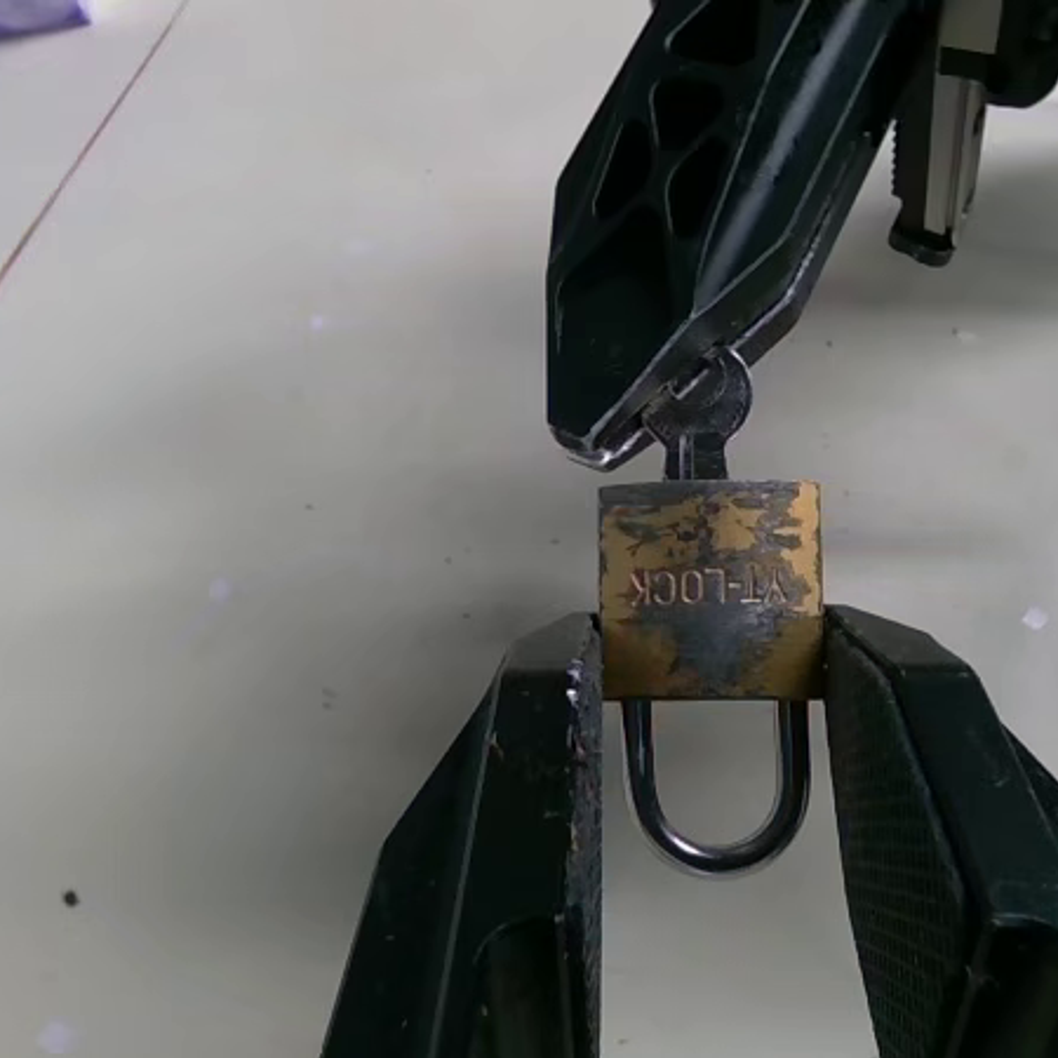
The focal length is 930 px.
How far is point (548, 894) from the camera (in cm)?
6.0
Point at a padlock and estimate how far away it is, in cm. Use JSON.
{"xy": [708, 588], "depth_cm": 9.5}
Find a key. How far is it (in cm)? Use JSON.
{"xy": [699, 433], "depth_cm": 10.7}
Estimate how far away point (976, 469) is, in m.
0.224
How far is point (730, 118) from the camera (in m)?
0.084
